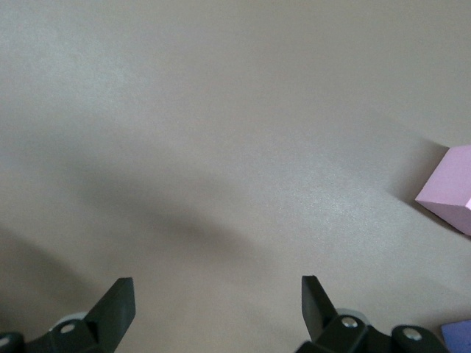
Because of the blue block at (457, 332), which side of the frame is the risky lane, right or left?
Right

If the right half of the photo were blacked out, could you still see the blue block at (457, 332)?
No

